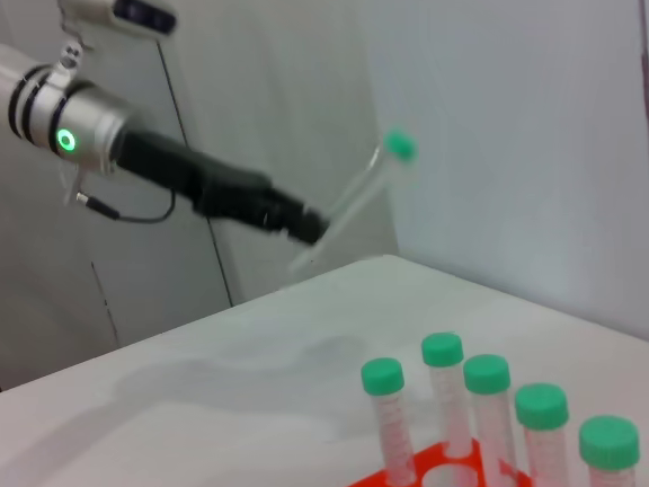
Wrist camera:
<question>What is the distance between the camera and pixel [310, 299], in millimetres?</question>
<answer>Somewhere near 802 mm.</answer>
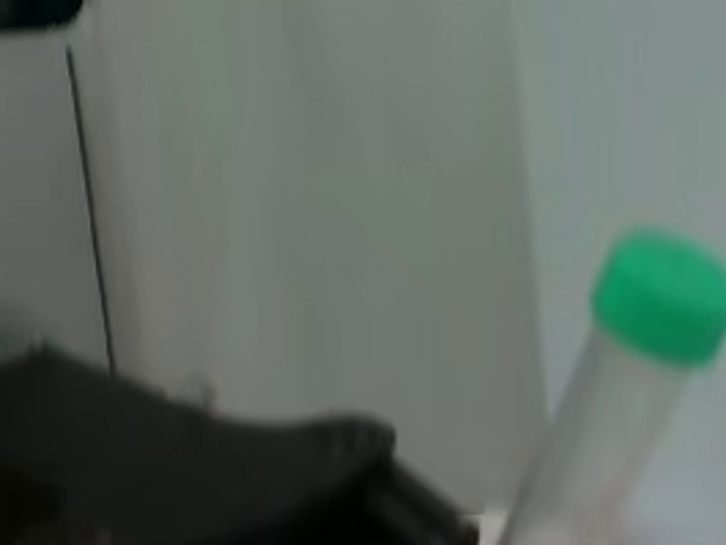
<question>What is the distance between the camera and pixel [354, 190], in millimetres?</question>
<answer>Somewhere near 1111 mm.</answer>
